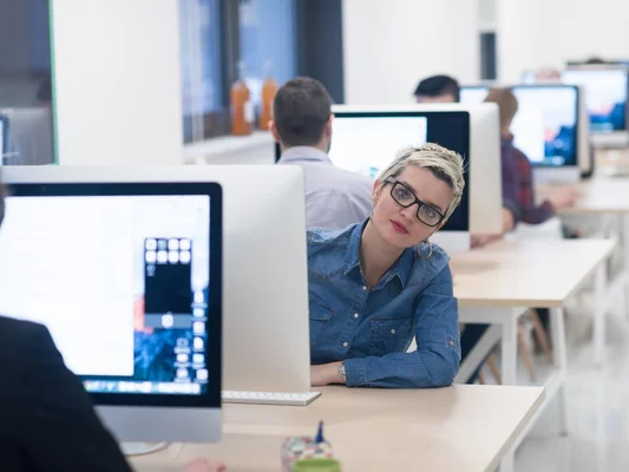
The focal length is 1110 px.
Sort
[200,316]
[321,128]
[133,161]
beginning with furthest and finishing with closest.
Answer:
1. [133,161]
2. [321,128]
3. [200,316]

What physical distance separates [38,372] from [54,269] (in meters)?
0.46

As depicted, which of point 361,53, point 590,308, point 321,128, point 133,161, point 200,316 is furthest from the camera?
point 361,53

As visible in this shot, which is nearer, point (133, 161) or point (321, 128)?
point (321, 128)

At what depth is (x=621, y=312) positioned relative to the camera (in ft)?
19.9

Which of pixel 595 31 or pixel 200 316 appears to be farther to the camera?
pixel 595 31

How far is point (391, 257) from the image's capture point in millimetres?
2192

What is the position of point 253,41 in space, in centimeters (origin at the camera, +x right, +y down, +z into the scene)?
(-35, -110, 631)

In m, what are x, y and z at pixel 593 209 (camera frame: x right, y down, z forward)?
(1.25, -0.12, 4.97)

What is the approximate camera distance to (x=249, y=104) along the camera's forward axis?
5.97 m

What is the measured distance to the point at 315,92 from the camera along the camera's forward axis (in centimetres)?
316

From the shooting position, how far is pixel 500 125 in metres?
4.49

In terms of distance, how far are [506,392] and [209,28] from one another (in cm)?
396

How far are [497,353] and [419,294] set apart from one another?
8.95ft

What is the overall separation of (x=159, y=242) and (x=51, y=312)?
0.21 metres

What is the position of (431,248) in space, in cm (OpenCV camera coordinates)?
(23, 2, 220)

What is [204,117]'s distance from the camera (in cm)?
568

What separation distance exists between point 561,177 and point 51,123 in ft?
9.15

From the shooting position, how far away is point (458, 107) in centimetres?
337

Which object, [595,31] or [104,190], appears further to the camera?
[595,31]

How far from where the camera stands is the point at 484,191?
11.6 ft

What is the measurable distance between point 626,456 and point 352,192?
1.47m

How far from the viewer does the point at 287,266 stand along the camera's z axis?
1.81 metres
